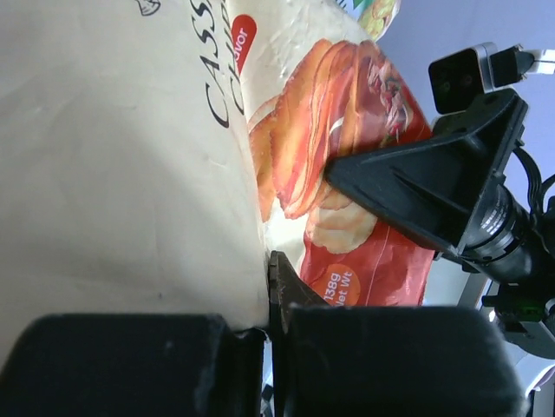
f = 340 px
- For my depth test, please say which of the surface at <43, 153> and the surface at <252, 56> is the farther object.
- The surface at <252, 56>
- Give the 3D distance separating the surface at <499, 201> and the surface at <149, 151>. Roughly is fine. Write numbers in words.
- Two hundred nine millimetres
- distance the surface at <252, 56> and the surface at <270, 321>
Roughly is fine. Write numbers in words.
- One hundred twelve millimetres
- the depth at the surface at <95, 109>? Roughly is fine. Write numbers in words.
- Eighty millimetres
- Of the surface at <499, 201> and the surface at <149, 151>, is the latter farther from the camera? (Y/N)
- N
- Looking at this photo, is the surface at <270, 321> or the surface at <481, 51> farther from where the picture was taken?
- The surface at <481, 51>
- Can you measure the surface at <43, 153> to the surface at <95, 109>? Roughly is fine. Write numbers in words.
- Fifteen millimetres
